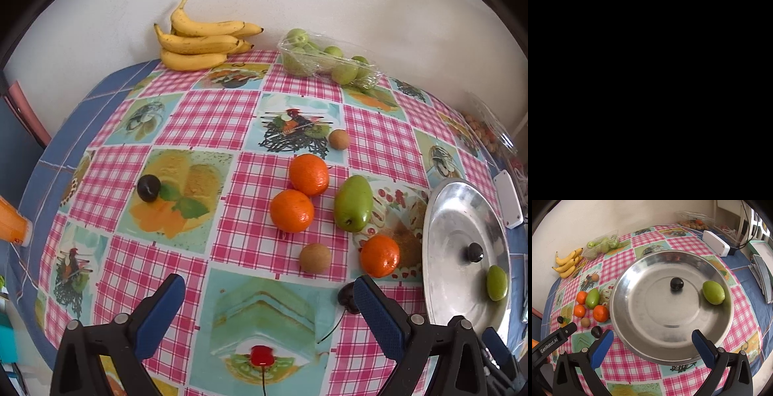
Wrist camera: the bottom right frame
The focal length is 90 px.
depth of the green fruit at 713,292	5.3 in
